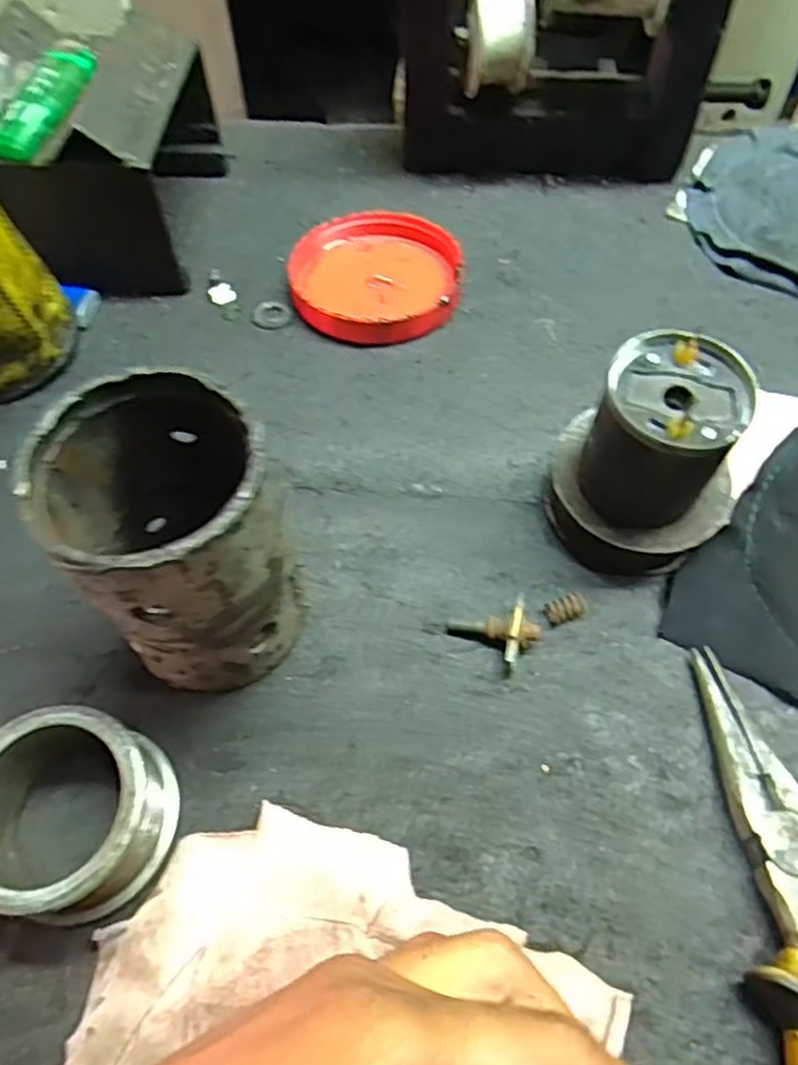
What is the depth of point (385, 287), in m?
0.374
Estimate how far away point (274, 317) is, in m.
0.377
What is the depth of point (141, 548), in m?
0.211
